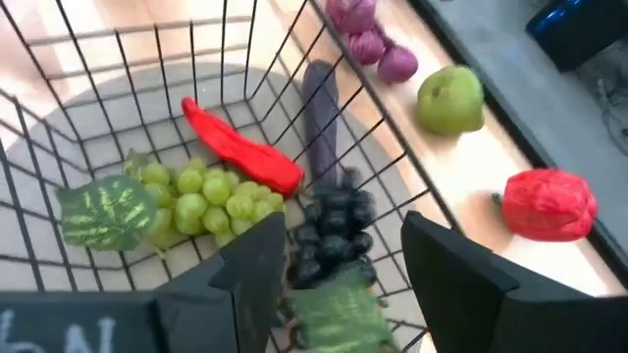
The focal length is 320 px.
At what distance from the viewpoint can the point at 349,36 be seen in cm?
36.7

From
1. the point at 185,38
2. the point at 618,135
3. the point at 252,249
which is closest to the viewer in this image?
the point at 252,249

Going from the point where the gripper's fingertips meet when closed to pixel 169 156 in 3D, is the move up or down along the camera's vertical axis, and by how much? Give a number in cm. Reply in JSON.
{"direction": "up", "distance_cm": 3.6}

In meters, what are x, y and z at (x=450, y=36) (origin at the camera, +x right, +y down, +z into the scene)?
(0.214, -0.215, 0.482)

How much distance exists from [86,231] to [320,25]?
360 millimetres

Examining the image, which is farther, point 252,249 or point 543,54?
point 543,54

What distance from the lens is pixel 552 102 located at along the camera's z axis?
2.300 metres

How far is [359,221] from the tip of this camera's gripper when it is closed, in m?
0.120

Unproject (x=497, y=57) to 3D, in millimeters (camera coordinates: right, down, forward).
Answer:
(1352, -869, 2276)

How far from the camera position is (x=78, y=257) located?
0.751ft

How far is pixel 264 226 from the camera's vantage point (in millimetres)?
90

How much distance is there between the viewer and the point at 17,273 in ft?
0.702

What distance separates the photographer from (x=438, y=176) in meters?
0.380

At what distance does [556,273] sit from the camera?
381 millimetres

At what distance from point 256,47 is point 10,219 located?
0.909ft

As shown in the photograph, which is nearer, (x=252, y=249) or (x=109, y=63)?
(x=252, y=249)

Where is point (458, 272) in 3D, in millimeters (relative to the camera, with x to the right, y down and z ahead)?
(33, 22, 70)

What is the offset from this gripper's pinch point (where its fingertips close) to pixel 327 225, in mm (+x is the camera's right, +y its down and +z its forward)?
(0, 17, 114)

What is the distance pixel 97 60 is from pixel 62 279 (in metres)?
0.200

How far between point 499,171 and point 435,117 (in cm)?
13.7

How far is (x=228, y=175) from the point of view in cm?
24.8

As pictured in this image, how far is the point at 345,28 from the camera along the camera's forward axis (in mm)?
360

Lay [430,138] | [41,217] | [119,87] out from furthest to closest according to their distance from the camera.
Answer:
1. [430,138]
2. [119,87]
3. [41,217]

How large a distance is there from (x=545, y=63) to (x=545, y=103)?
0.493 m

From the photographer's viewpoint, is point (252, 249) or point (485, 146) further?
point (485, 146)

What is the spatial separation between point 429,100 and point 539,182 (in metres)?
0.150

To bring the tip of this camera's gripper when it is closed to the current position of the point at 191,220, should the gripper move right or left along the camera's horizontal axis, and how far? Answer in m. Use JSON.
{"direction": "left", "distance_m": 0.097}
